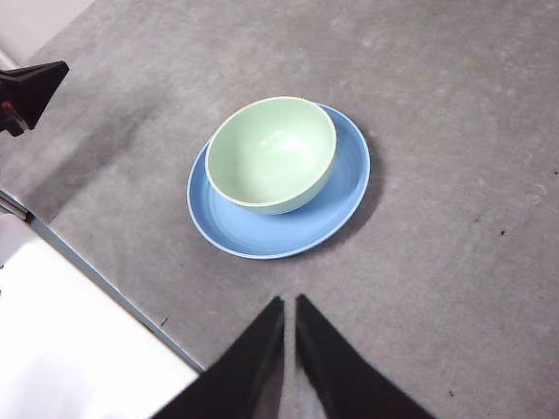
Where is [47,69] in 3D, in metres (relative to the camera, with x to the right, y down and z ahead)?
(-0.252, -0.153, 0.477)

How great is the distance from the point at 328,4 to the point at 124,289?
459 millimetres

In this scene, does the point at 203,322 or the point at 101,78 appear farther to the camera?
the point at 101,78

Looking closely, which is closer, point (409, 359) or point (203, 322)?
point (409, 359)

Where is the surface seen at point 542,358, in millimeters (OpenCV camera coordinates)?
(201, 114, 330)

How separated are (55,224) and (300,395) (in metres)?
0.359

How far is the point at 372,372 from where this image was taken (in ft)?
0.268

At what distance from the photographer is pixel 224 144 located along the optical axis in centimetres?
46.3

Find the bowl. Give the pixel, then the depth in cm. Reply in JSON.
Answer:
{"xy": [270, 153], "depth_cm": 47.9}

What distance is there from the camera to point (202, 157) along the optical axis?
494mm

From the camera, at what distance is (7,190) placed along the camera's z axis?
580mm

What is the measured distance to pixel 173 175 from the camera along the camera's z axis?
520mm

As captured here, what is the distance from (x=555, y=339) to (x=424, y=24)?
0.389m

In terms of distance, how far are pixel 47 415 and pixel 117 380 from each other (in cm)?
7.3

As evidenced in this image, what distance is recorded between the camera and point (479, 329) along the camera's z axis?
350mm

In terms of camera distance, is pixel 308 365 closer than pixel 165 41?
Yes

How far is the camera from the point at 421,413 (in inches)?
2.73

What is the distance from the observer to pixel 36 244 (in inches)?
20.37

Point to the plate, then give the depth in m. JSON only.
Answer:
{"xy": [347, 179], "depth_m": 0.444}
